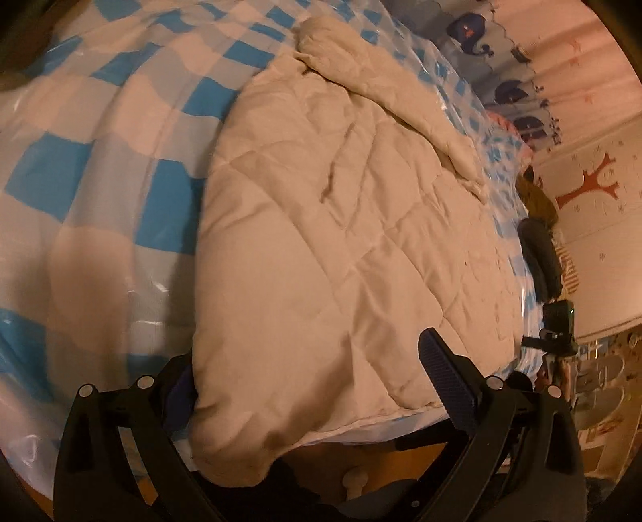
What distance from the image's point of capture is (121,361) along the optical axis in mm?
87

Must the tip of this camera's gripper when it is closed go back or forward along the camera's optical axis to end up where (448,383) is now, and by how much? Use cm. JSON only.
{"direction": "back", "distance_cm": 4.8}

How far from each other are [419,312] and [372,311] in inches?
2.17

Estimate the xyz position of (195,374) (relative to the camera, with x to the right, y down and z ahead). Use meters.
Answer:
(-0.049, 0.044, 0.083)

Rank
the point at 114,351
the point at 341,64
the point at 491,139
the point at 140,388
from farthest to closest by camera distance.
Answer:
the point at 491,139
the point at 341,64
the point at 114,351
the point at 140,388

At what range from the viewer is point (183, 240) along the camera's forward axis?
123 millimetres

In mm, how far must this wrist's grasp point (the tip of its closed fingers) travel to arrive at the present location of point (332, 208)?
87

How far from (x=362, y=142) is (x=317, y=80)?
9.7cm

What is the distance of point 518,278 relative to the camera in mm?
521

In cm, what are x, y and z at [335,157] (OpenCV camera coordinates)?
(1.5, -8.9, 19.6)

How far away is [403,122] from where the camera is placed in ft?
0.992

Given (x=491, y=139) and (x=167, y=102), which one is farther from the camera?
(x=491, y=139)

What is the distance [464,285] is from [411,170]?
0.149 m

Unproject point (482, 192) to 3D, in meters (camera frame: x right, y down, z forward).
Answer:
(0.362, -0.156, 0.447)

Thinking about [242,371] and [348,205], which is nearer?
[242,371]

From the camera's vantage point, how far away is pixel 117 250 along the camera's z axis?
97 millimetres

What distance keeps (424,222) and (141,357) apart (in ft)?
0.859

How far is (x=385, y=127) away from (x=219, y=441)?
1.073ft

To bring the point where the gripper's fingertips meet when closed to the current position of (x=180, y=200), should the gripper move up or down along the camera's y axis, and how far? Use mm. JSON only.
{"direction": "up", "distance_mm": 71}

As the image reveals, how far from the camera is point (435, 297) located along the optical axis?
0.218m

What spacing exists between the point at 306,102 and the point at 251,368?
22.1cm

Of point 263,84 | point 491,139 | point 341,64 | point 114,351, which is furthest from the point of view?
point 491,139

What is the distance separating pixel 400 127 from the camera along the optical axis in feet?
0.955

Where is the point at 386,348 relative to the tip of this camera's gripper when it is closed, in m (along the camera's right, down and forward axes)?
(0.048, 0.025, 0.033)

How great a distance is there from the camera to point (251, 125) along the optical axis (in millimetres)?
148

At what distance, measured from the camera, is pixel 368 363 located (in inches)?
6.22

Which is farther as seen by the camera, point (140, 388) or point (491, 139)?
point (491, 139)
